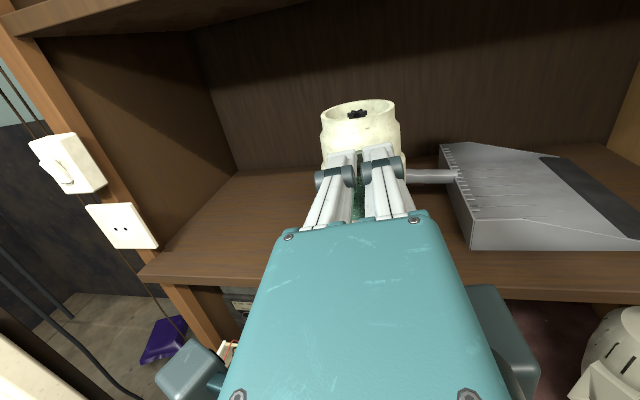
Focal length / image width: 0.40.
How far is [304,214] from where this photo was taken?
0.48 m

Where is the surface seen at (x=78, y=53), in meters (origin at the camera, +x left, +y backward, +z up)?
(0.320, -0.359, 0.194)

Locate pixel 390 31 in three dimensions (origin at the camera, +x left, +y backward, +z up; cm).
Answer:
(-12.7, -49.0, 30.5)

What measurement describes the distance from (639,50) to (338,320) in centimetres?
68.8

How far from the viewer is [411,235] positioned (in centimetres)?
9.1

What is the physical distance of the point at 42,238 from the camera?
4.675 ft

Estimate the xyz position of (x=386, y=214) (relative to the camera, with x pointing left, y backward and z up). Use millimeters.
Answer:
(-29, -119, -6)

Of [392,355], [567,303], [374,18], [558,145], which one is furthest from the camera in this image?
[567,303]

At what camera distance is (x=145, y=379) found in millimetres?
1133

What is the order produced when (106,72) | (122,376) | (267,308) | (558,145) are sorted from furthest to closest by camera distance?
(122,376) > (558,145) > (106,72) > (267,308)

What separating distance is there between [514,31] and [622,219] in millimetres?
334

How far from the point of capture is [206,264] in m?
0.41

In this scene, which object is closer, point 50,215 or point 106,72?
point 106,72

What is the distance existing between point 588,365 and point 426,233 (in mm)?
548

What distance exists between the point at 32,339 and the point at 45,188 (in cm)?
130.5

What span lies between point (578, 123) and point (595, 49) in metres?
0.13

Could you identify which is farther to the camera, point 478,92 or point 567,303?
point 567,303

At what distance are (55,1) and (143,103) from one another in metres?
0.20

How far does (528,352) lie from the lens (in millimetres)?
88

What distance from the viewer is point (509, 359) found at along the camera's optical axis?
0.09m

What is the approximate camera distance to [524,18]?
0.45 meters

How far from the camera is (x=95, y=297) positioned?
63.64 inches

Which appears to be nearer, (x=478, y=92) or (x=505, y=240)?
(x=505, y=240)
